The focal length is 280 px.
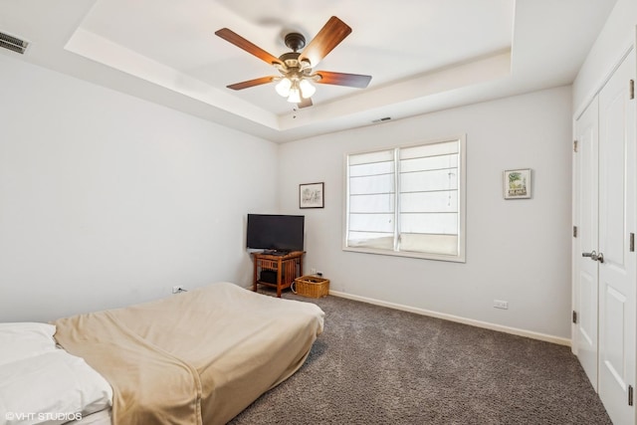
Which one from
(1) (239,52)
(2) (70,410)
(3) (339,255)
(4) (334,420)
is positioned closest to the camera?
(2) (70,410)

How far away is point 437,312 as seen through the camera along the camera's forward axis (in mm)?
3449

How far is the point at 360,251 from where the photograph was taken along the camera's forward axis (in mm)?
4105

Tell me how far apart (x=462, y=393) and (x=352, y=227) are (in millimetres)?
2574

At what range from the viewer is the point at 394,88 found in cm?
327

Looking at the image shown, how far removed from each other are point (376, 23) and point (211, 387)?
2.79m

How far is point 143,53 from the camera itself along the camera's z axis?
2.65 meters

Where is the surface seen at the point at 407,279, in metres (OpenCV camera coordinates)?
(1.18, 0.88, 3.68)

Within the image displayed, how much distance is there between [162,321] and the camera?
6.98 feet

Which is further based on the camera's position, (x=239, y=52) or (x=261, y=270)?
(x=261, y=270)

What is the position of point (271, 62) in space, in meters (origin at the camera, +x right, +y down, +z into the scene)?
(-0.38, -1.19, 2.21)

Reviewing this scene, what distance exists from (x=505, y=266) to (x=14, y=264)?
4700 millimetres

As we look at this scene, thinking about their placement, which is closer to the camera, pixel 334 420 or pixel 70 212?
pixel 334 420

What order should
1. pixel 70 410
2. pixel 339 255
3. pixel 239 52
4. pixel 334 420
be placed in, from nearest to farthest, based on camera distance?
pixel 70 410 → pixel 334 420 → pixel 239 52 → pixel 339 255

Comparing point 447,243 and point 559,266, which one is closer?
point 559,266

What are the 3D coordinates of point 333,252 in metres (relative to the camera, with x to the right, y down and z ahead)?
(0.24, 0.63, 4.38)

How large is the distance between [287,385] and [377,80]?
314 centimetres

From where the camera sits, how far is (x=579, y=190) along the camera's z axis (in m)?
2.43

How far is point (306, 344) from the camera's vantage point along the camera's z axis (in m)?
2.26

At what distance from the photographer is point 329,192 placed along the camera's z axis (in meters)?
4.45

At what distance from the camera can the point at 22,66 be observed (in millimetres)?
2418

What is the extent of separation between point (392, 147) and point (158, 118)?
3.02m

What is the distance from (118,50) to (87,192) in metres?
1.40
